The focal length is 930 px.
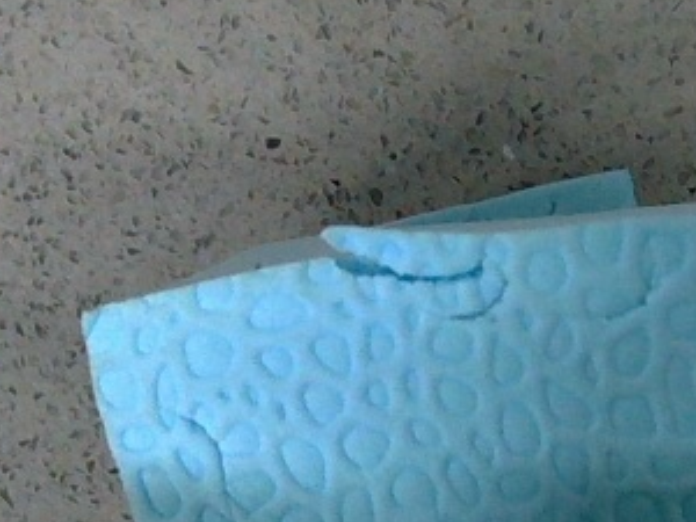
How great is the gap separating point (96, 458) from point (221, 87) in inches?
3.24

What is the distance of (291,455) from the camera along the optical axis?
6.7cm

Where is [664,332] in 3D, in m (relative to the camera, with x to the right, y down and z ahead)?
(0.022, 0.005, 0.063)

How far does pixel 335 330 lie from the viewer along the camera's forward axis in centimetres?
6.6

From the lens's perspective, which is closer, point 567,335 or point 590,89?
point 567,335

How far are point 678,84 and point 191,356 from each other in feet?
0.500

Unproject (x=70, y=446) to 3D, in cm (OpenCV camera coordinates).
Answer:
(-5.8, 3.9, 19.7)

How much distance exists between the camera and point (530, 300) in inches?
2.53

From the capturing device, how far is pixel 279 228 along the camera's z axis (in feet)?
0.644

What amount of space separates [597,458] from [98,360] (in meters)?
0.037

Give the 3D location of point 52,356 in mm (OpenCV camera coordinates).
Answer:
(-62, 20, 199)

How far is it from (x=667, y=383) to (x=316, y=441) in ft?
0.083

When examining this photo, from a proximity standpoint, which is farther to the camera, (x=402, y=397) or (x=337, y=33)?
(x=337, y=33)

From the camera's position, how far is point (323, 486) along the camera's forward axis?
0.067 metres

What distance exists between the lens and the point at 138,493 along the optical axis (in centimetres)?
7.0

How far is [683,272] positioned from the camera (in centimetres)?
6.3

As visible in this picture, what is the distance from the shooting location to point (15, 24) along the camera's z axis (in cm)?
20.4

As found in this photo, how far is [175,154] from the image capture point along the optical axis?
199 mm

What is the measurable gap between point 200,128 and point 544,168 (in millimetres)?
73

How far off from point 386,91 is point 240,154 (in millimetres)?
33

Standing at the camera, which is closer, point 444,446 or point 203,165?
point 444,446
